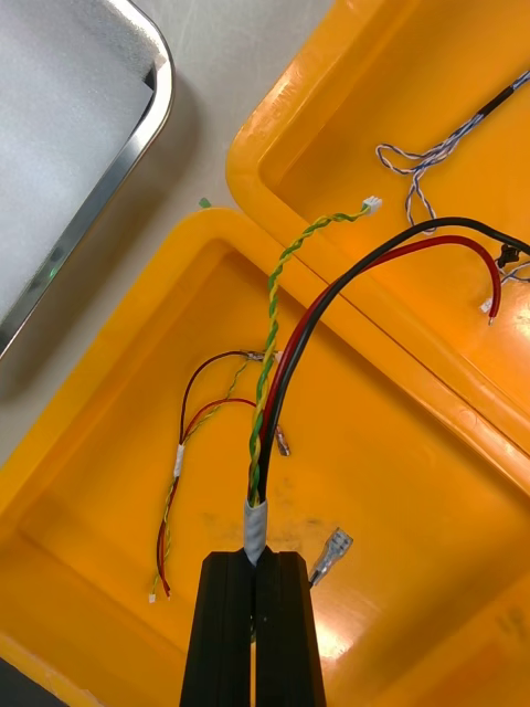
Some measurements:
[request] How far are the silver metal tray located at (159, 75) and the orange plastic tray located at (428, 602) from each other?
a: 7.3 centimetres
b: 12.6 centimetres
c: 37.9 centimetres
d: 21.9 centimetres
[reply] c
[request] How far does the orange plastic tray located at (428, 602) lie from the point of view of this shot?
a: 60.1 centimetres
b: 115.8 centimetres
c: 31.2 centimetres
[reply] c
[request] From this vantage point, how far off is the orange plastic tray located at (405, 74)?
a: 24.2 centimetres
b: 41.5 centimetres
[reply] a
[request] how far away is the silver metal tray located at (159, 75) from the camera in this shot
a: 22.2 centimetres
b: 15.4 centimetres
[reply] a
